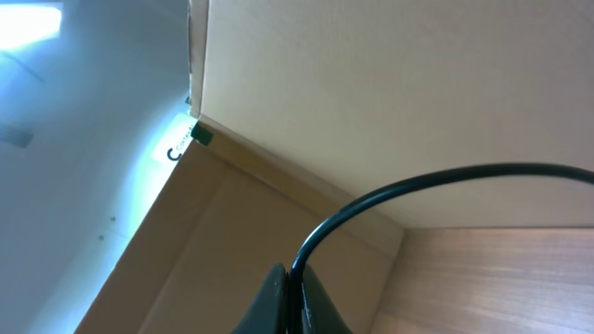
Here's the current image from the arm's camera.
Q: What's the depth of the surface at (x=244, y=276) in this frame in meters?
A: 0.87 m.
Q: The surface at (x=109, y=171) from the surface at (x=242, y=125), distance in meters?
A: 1.77 m.
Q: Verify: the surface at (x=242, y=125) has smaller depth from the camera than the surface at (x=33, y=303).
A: Yes.
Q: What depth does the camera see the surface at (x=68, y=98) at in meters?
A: 2.13 m.
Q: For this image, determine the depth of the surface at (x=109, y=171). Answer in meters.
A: 2.15 m.
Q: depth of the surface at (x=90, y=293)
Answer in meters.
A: 2.04 m.
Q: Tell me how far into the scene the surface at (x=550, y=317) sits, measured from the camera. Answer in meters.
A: 0.52 m.
